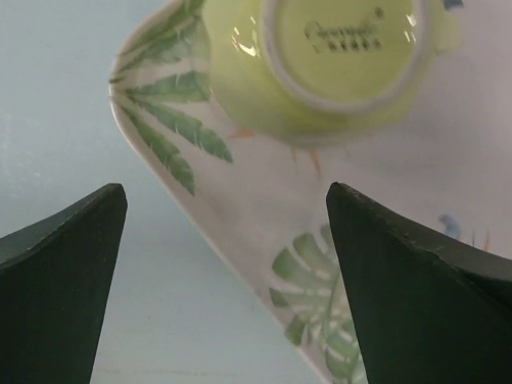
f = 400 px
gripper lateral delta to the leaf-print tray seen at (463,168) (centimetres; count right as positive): 14
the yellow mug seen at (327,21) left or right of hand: right
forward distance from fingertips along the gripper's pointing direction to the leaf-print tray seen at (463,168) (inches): 2
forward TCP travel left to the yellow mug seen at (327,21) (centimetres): 1
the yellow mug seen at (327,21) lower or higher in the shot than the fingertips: higher
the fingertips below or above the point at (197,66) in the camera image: below
